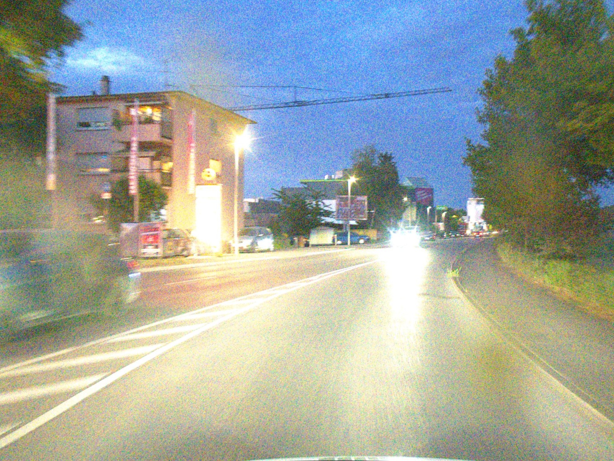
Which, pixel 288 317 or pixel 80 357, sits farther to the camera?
pixel 288 317

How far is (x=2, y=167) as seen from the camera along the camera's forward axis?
122ft

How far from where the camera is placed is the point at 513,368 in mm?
6782

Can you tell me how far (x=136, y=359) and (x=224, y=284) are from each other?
9821mm

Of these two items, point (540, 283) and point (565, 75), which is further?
point (540, 283)

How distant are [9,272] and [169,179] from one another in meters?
33.3

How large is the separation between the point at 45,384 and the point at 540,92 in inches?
393

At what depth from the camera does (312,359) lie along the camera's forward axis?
280 inches

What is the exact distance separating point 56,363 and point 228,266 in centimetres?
1803

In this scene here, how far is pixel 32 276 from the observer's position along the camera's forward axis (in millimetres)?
8510

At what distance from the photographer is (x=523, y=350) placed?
7.39 metres

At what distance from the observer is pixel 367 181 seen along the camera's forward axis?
72.1 m

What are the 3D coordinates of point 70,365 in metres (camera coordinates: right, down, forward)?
(-2.50, 1.36, 6.67)

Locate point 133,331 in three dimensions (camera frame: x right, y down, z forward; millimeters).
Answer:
(-2474, 1373, 8981)

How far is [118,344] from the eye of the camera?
26.1ft

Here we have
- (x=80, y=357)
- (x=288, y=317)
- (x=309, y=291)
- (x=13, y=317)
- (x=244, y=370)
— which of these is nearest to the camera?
(x=244, y=370)

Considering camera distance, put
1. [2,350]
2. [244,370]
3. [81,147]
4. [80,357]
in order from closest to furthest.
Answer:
[244,370], [80,357], [2,350], [81,147]

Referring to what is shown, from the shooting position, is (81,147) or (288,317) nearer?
(288,317)

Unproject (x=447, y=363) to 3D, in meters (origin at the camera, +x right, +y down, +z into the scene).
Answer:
(1.59, 1.44, 6.97)

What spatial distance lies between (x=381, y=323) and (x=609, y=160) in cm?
576

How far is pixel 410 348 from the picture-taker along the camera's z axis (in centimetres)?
771

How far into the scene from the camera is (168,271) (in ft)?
70.1

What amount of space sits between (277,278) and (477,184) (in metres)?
32.8
